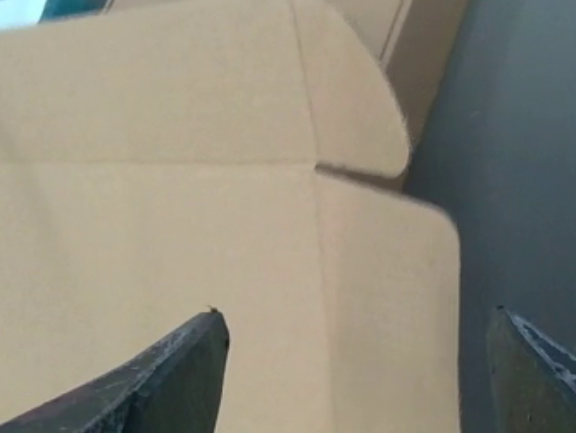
**Question:** Say the depth of the surface at (335,223). Roughly is fine. Use a full sentence.
**Answer:** By my estimate, the surface at (335,223) is 232mm from the camera.

**Question:** For this photo, is the surface at (264,389) or the surface at (471,326) closer to the camera? Use a full sentence.
**Answer:** Measured from the camera, the closer of the surface at (264,389) and the surface at (471,326) is the surface at (264,389).

**Question:** Please report how much more distance separates the camera from the surface at (240,271) than from the surface at (368,138). Roughly is fine. Use a full sentence.
**Answer:** From the viewpoint, the surface at (240,271) is farther than the surface at (368,138) by approximately 52mm.

**Question:** From this vantage point, how far off is the surface at (131,342)? Roughly is fine. Use a full sentence.
**Answer:** Seen from the camera, the surface at (131,342) lies at a depth of 317mm.

**Question:** Quick check: how far is the surface at (240,271) from the surface at (335,223)? Roughly is fine. Use a full sentence.
**Answer:** The vector from the surface at (240,271) to the surface at (335,223) has a length of 53mm.

**Question:** Between the surface at (304,307) and the surface at (368,138), what's the distance? Roughly is fine. Use a full sentence.
**Answer:** The estimated distance from the surface at (368,138) to the surface at (304,307) is 72mm.

**Question:** How far off is the surface at (304,307) from whoever took this picture? Roughly is fine. Use a full sentence.
**Answer:** The camera is separated from the surface at (304,307) by 253mm.

**Question:** Please give distance of the surface at (131,342) from the surface at (471,326). Roughly is fine. Use a full sentence.
**Answer:** Measured point to point, the surface at (131,342) and the surface at (471,326) are 169mm apart.

